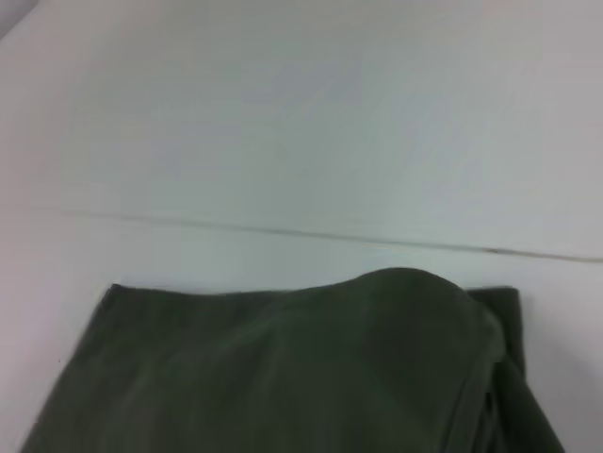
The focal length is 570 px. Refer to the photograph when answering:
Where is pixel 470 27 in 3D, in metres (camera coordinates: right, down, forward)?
(0.140, -0.172, 0.495)

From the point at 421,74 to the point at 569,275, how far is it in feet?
0.74

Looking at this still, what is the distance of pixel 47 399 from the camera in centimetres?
35.7

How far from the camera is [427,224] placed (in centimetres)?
36.1

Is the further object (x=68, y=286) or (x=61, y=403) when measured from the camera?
(x=68, y=286)

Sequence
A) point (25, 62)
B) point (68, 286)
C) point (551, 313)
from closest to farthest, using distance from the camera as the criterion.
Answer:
point (551, 313) < point (68, 286) < point (25, 62)

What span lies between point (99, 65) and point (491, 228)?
1.704 feet

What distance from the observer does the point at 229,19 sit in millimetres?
649

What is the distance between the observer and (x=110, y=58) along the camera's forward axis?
676 mm

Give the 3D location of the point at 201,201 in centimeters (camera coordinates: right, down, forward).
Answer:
(-8.3, -2.1, 44.5)

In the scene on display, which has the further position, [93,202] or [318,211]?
[93,202]

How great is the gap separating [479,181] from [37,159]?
16.91 inches

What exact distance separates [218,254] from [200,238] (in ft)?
0.08

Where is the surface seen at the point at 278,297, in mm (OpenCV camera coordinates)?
(-18, 43, 352)

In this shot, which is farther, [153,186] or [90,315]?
[153,186]

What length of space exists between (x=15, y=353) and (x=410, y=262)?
27.1 centimetres

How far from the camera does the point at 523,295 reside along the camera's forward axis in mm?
308

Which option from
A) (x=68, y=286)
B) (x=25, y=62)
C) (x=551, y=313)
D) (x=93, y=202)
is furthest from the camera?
(x=25, y=62)

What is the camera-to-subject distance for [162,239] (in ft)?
1.40

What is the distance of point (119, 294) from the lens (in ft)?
1.31

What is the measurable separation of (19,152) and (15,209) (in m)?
0.10

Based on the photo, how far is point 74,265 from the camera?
1.436 feet

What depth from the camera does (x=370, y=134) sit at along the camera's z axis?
439 millimetres
